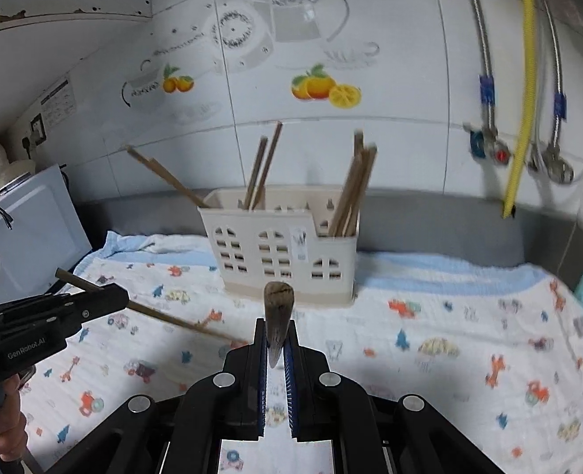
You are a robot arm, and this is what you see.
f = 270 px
- Checking: how far is point (204, 422) from my camera right now?
- 5.1 centimeters.
- What's the length of the vector from point (424, 123) to point (481, 186)?
- 14.0 centimeters.
- Depth-wise, point (110, 253) or point (481, 186): which comes first?
- Point (481, 186).
- I want to know how far point (212, 112) is from the camera.
- 40.8 centimeters.
- Relative to the camera, is point (314, 291) farther off than point (63, 106)?
- No.
- Estimate the distance that separates point (63, 106) and point (212, 112).
- 45.1 centimeters.
- Let me know whether point (424, 123) is farther from the camera than 64 centimeters.
- No.
